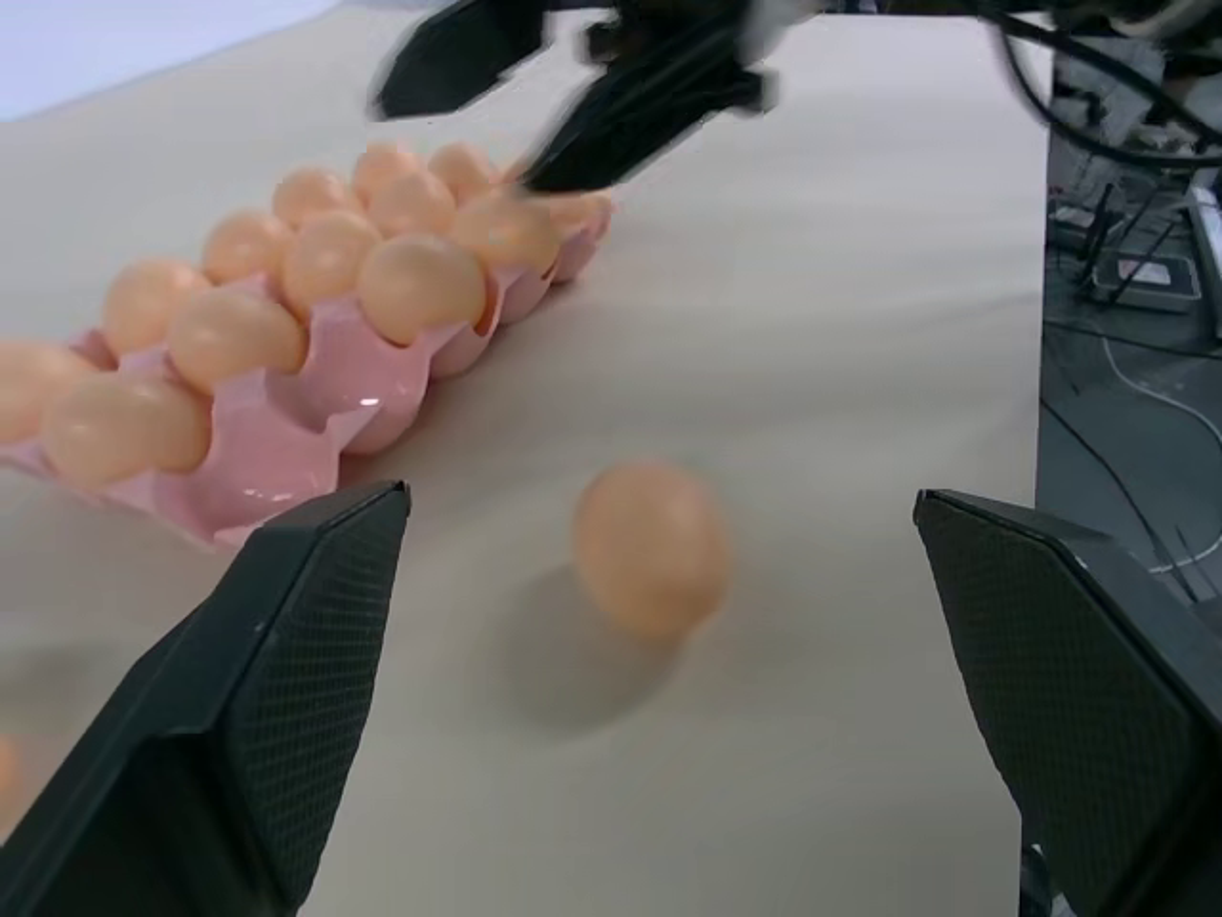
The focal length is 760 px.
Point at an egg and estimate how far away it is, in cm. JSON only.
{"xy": [652, 539], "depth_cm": 17.0}
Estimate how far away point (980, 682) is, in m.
0.089
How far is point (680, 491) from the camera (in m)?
0.178
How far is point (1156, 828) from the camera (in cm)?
6.0
